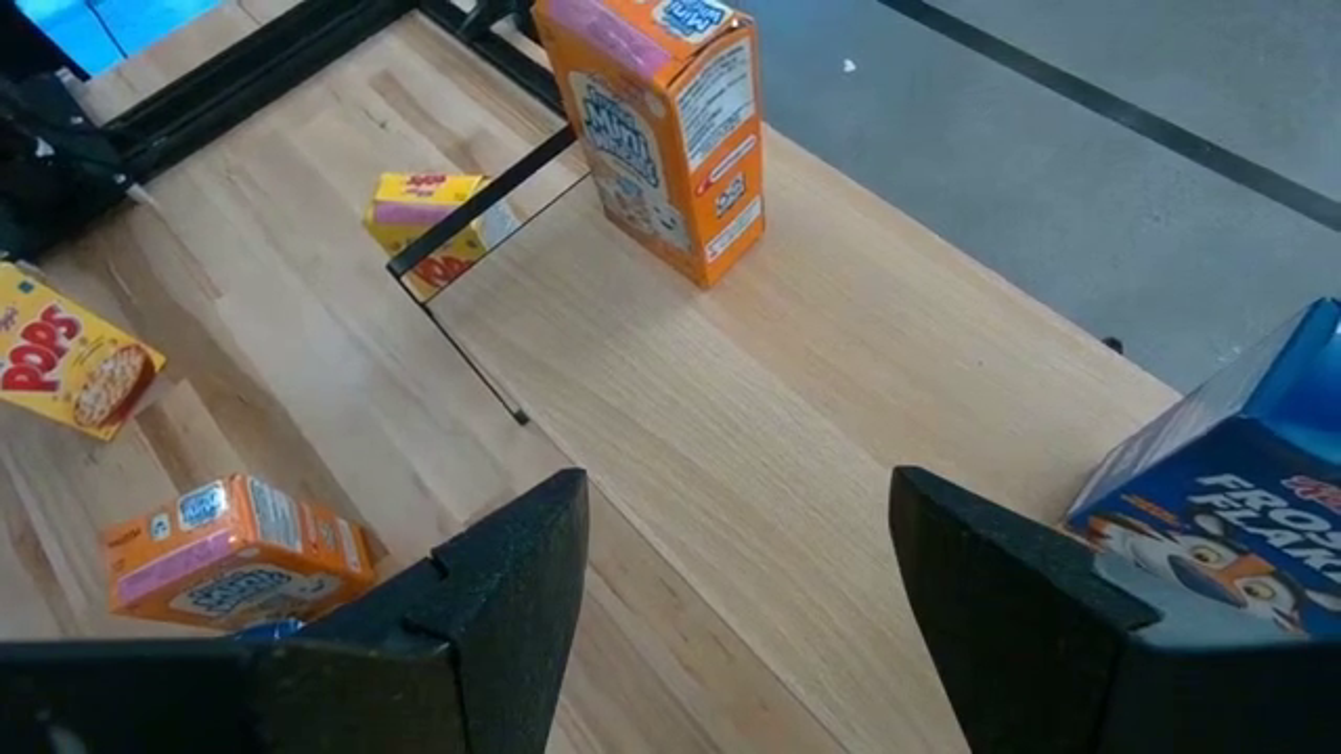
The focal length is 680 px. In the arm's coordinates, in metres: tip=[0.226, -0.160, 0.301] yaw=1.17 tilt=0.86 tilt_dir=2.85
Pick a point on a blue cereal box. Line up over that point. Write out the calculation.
Blue cereal box: pixel (1237, 503)
Where the gripper would land: (767, 638)
Gap right in the picture ~ 0.121 m
Gap up in the picture ~ 0.017 m
Picture right, in the arm's axes = (cos(yaw), sin(yaw)) = (cos(1.17), sin(1.17)) = (0.390, 0.921)
Picture up, in the arm's axes = (-sin(yaw), cos(yaw)) = (-0.921, 0.390)
Move = gap right * picture right + gap up * picture up = 0.121 * (0.390, 0.921) + 0.017 * (-0.921, 0.390) = (0.032, 0.118) m
Target = tip + move = (0.226, -0.160) + (0.032, 0.118) = (0.258, -0.042) m
Distance to move = sqrt(0.032**2 + 0.118**2) = 0.122 m
Already lined up (within 0.02 m)? 0.122 >= 0.02, so no
